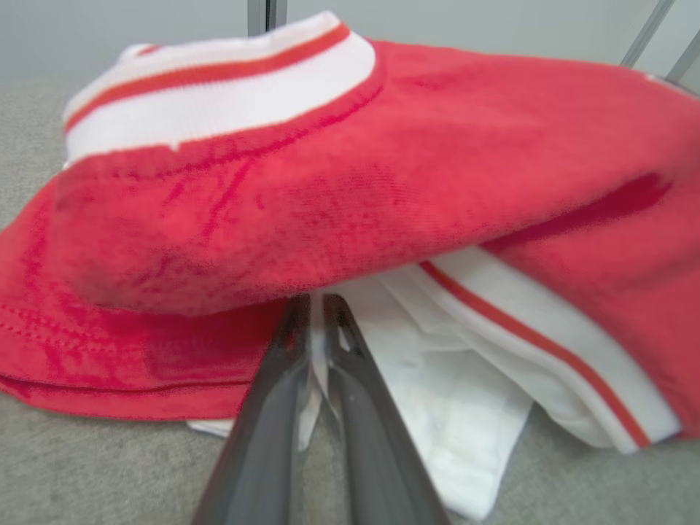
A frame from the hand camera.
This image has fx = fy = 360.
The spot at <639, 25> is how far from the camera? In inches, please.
About 37.9 in from the camera.
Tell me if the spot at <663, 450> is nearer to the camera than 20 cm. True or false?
true
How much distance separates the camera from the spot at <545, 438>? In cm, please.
12.5 cm.
